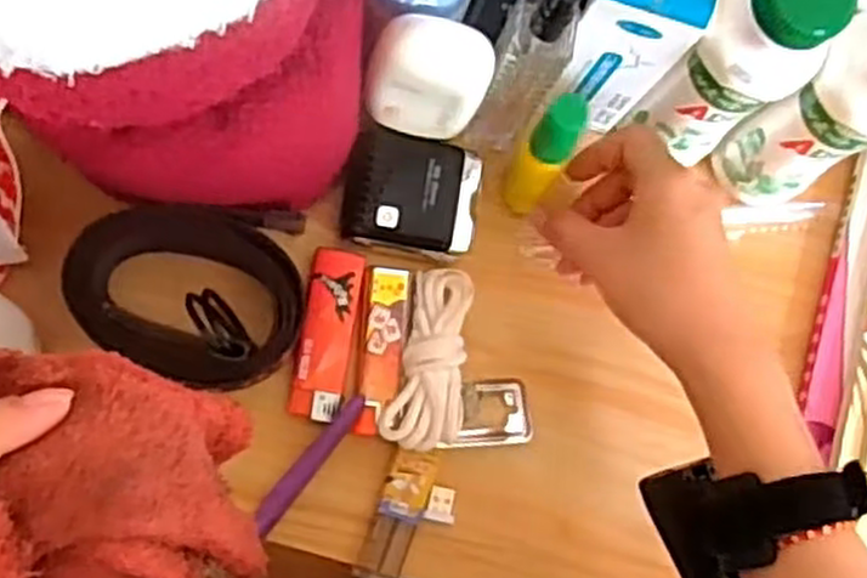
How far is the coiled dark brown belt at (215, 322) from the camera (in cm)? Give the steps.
Edge pixels: (61, 295), (305, 295)
Physical size ≈ 10.9 cm
Apparent size = 305 - 61 = 244 px
Focal length ≈ 930 px
Depth = focal length * physical size / apparent size = 930 * 10.9 / 244 = 41.5 cm
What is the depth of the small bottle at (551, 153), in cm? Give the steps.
Edge pixels: (584, 97), (509, 209)
Physical size ≈ 6.1 cm
Apparent size = sqrt((584 - 509)^2 + (209 - 97)^2) = 135 px
Depth = focal length * physical size / apparent size = 930 * 6.1 / 135 = 42.0 cm
